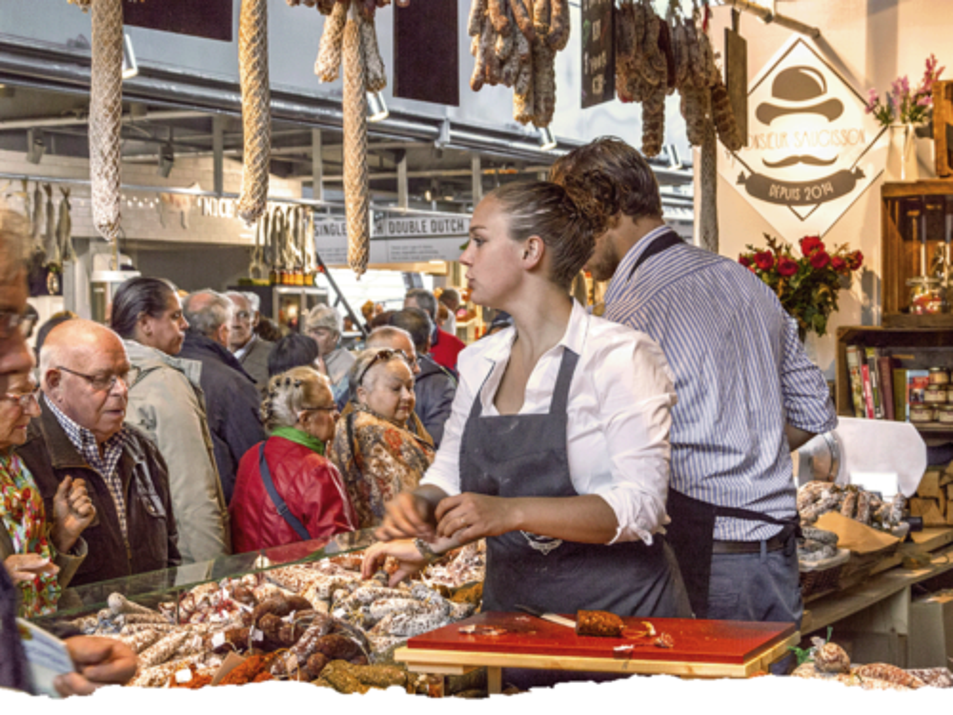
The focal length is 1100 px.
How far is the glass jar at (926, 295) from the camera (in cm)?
608.2
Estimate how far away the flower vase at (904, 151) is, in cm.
648.0
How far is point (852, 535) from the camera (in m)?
4.664
